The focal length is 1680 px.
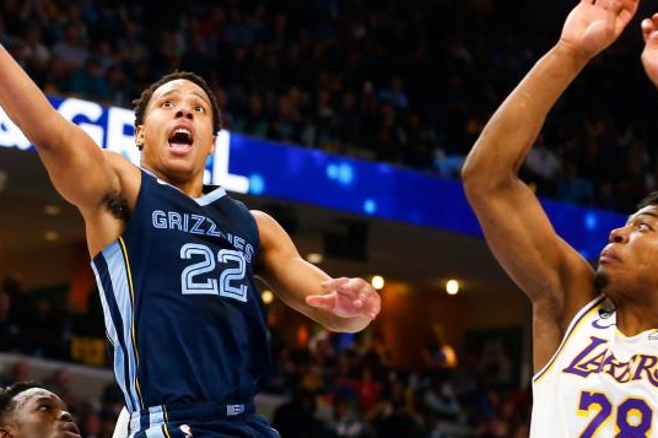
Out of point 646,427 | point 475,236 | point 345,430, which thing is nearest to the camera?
point 646,427

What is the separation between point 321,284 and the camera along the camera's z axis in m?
5.18

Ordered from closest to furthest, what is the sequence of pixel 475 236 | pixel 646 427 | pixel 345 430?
pixel 646 427 < pixel 345 430 < pixel 475 236

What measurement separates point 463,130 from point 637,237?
723 inches

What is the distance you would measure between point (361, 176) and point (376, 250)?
445cm

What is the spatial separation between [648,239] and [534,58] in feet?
70.9

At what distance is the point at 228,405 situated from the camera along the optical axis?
16.0 feet

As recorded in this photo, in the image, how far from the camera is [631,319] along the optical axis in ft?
16.0

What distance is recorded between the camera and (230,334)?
16.2ft

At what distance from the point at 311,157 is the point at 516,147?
1469cm

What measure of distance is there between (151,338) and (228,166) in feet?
44.5

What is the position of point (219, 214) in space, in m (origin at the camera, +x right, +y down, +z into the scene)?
(-0.34, -0.02, 5.17)

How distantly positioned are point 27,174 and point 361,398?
4.85 metres

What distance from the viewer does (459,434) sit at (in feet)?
68.6

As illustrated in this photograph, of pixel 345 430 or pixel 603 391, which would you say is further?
pixel 345 430

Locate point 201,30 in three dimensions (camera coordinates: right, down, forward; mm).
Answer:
(-1616, -2406, 21396)

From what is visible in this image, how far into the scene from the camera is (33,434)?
5.91 m

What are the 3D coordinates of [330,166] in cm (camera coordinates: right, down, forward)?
(2, -62, 1975)

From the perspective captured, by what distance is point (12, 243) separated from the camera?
2622cm

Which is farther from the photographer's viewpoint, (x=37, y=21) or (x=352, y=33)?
(x=352, y=33)

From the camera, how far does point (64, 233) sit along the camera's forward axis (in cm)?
2531

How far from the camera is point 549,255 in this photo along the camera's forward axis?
4.89 m

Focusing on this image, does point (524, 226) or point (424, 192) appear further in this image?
point (424, 192)
